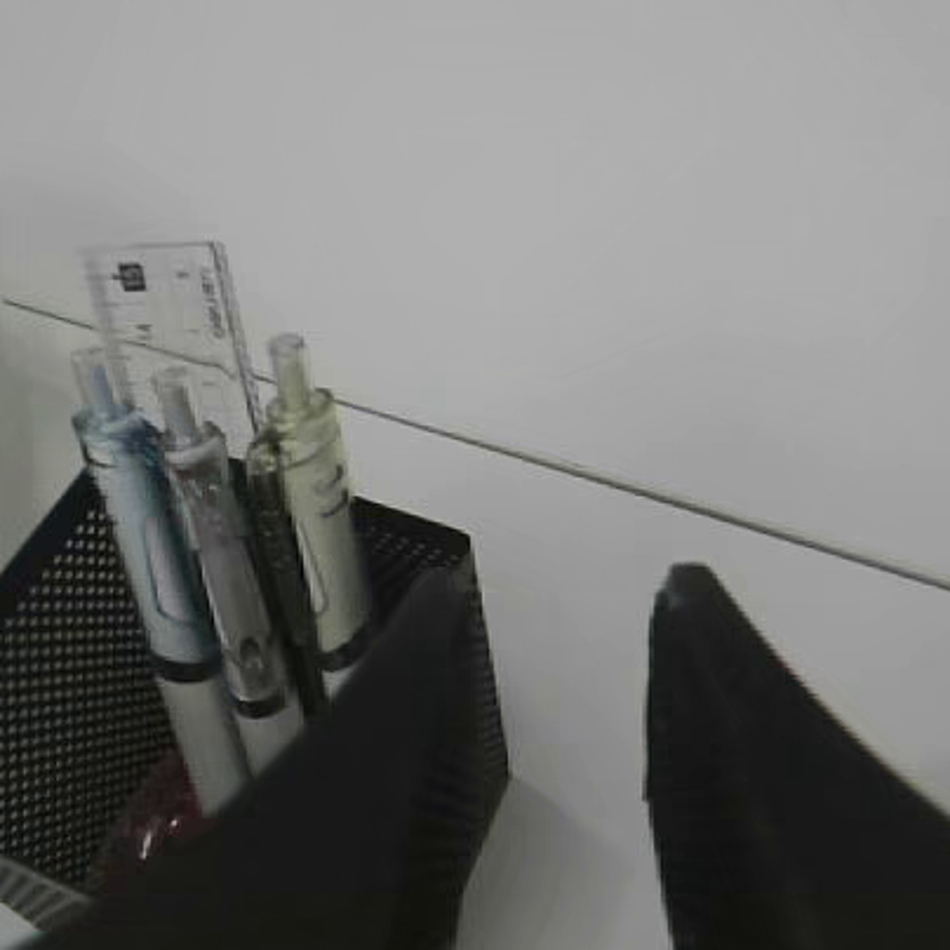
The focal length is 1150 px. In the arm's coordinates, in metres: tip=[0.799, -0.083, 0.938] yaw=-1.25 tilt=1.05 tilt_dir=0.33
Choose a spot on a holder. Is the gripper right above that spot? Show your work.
Holder: at (443, 629)
Where the gripper would land: (559, 914)
Gap right in the picture ≈ -0.009 m
Gap up in the picture ≈ -0.011 m (measured parallel to the ground, though from here the point appears above the landing spot)
Picture right, in the arm's axes = (cos(yaw), sin(yaw)) = (cos(-1.25), sin(-1.25)) = (0.315, -0.949)
Picture up, in the arm's axes = (-sin(yaw), cos(yaw)) = (0.949, 0.315)
Move = gap right · picture right + gap up · picture up = -0.009 · (0.315, -0.949) + (-0.011) · (0.949, 0.315) = (-0.013, 0.005) m
New position = tip + move = (0.799, -0.083) + (-0.013, 0.005) = (0.786, -0.078) m
Length of the move = √((-0.013)² + 0.005²) = 0.014 m
Lined up (within 0.02 m)? 0.014 < 0.02, so yes
